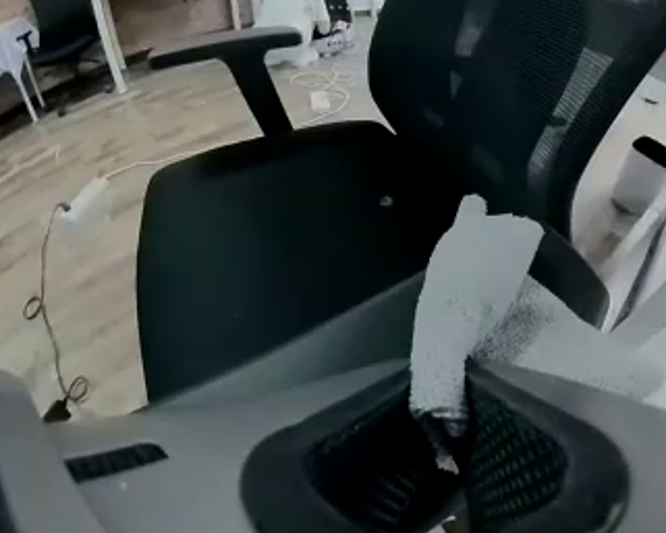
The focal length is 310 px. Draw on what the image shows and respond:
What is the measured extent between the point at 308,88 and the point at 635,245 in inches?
74.31

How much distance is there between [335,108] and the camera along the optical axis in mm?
1538

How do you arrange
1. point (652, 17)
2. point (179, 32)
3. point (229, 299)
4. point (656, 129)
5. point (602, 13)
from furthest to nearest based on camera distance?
point (179, 32)
point (656, 129)
point (229, 299)
point (602, 13)
point (652, 17)

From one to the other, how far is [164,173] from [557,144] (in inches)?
22.94

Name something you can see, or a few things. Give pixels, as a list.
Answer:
- cloth (465,283)

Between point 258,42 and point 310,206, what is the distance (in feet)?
0.908

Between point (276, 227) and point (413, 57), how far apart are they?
31.3 centimetres

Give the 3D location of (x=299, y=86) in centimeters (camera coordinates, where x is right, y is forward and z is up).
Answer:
(-25.9, 177.0, 106.8)

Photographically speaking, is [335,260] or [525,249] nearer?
[525,249]

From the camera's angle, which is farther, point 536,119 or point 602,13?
point 536,119

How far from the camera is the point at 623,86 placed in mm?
145

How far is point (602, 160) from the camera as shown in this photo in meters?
1.073

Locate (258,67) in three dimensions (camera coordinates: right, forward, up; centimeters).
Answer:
(-14.6, 48.5, 32.3)

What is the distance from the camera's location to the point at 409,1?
1.164 feet

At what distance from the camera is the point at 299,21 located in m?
1.786

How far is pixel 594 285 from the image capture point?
126 millimetres

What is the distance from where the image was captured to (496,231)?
12.0cm

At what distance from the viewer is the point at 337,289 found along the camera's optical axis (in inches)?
14.44
